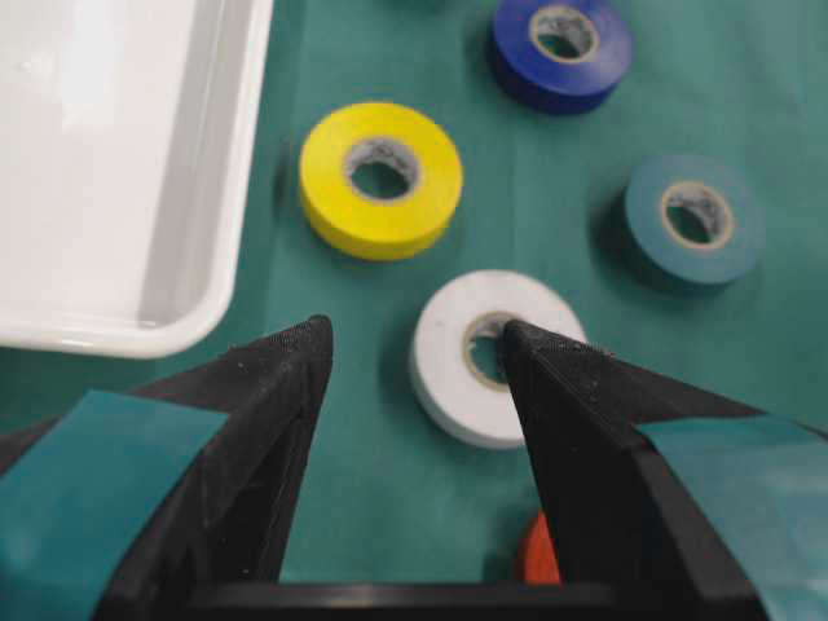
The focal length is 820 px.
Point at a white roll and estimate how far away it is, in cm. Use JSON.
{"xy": [446, 375], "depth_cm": 31.2}
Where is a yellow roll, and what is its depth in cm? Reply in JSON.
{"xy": [325, 194], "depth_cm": 33.4}
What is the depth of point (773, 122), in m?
0.408
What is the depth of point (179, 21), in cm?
37.4
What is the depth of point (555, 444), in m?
0.119
